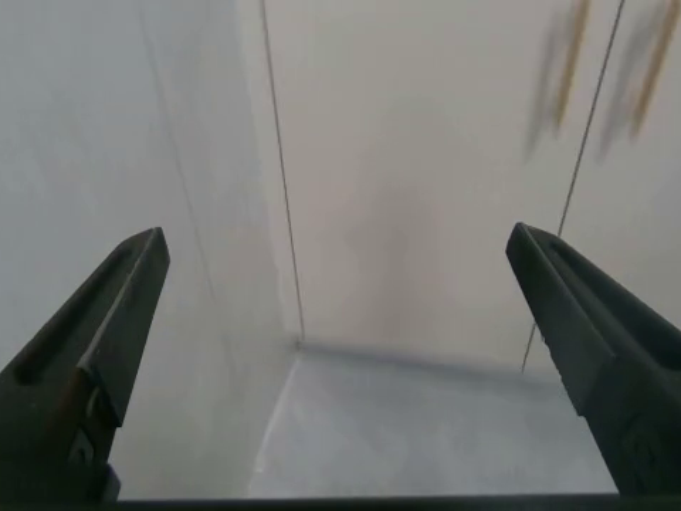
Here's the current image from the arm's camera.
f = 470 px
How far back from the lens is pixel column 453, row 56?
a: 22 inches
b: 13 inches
a
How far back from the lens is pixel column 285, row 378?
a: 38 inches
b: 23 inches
a
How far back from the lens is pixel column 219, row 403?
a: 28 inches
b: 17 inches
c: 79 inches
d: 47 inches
a
